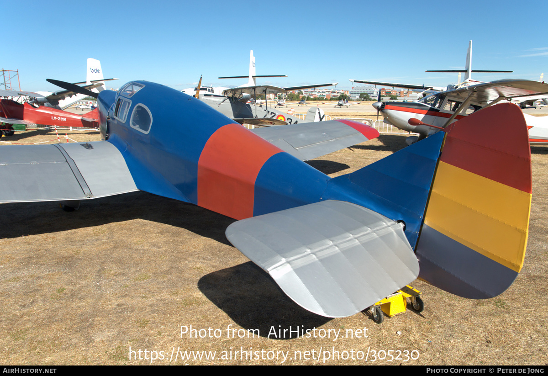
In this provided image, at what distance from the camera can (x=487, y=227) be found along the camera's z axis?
2328 millimetres

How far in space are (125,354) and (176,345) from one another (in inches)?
17.7

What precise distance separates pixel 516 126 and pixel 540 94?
9.62 meters

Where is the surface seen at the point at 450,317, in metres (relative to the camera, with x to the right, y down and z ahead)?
(1.98, 1.44, 3.44)

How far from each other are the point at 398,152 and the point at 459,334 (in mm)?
1991

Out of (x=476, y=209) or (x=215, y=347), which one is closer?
(x=476, y=209)

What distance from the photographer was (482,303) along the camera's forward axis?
12.1ft

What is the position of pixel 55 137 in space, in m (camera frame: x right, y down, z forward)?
(-12.42, -2.86, 17.52)

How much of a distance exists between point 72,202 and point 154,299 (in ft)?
13.2

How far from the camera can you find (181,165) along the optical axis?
498 centimetres

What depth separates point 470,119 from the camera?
2.41 meters

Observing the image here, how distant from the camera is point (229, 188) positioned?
14.4 ft

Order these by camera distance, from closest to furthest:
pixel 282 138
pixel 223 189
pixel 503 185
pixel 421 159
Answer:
pixel 503 185 → pixel 421 159 → pixel 223 189 → pixel 282 138

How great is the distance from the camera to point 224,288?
3965mm

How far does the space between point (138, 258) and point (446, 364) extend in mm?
4118

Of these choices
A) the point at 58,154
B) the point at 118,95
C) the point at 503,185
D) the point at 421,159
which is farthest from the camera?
the point at 118,95

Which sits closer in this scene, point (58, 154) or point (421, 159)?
point (421, 159)

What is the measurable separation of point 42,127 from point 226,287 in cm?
2546

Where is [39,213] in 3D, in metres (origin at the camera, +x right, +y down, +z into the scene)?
(-4.98, 0.54, 6.53)

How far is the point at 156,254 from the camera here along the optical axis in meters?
4.84

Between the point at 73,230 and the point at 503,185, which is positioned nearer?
the point at 503,185

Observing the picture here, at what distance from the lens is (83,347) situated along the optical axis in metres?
2.92

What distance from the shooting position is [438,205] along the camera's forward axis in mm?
2686
